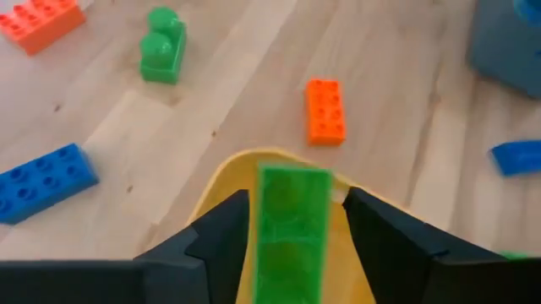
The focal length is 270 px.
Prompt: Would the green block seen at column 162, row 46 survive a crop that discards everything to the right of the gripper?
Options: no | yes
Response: yes

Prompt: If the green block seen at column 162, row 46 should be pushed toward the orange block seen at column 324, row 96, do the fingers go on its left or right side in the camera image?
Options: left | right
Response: left

